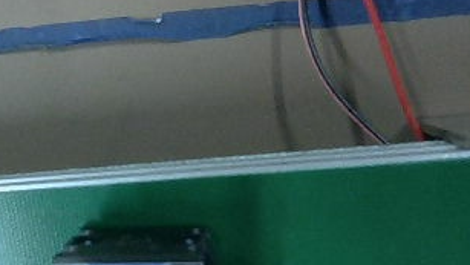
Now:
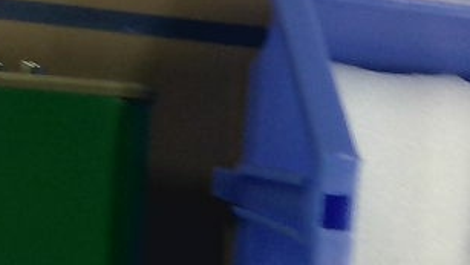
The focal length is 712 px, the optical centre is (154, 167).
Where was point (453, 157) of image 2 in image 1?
out of view
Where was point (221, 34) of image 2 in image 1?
out of view
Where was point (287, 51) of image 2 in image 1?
out of view
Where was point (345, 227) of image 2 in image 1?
out of view
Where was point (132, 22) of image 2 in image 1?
out of view
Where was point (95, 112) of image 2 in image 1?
out of view
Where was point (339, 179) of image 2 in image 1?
out of view
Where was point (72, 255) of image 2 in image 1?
out of view
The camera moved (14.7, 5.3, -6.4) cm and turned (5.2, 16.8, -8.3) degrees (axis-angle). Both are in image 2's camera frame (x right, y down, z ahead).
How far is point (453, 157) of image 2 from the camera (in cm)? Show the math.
Match in image 1: out of view, so can't triangulate
Depth by eye: about 32.4 cm
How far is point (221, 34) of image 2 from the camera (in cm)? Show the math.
Match in image 1: out of view, so can't triangulate
Depth by eye: about 33.8 cm
